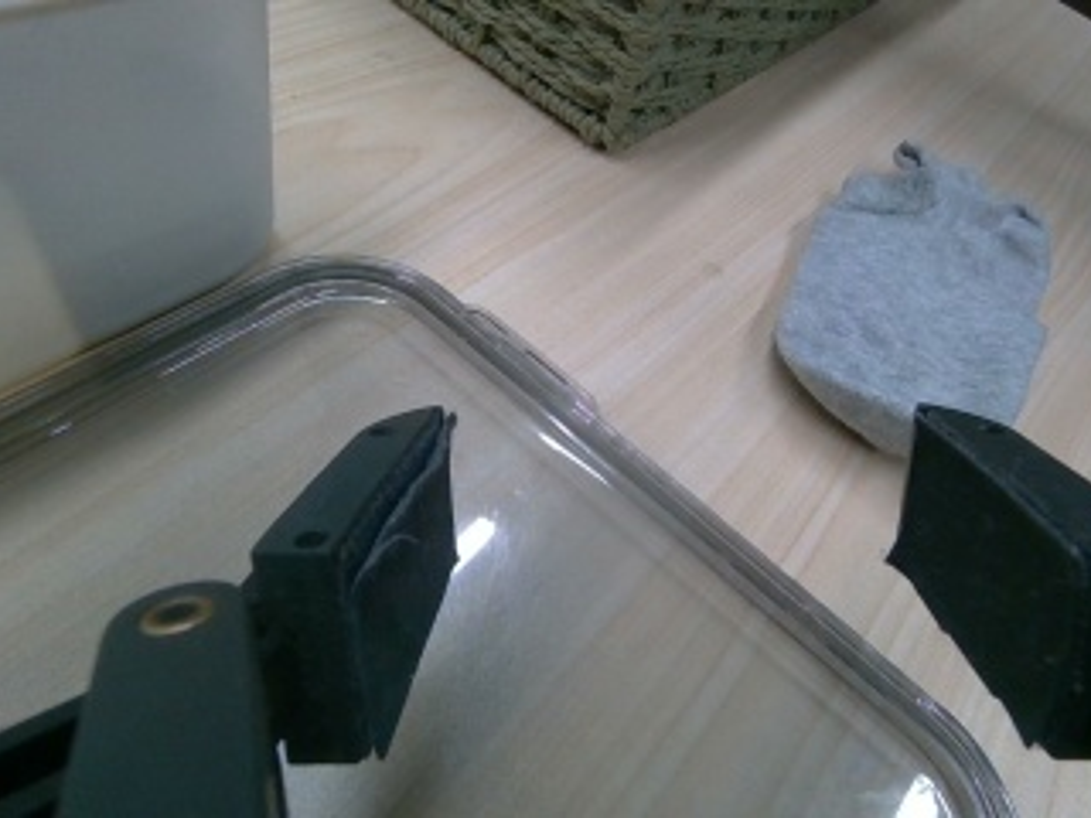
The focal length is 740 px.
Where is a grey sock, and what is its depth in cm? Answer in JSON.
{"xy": [912, 328], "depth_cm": 22.0}
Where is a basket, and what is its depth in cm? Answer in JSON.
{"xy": [618, 63], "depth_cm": 21.4}
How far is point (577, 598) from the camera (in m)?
0.150
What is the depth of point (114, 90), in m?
0.115
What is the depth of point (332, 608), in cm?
6.6
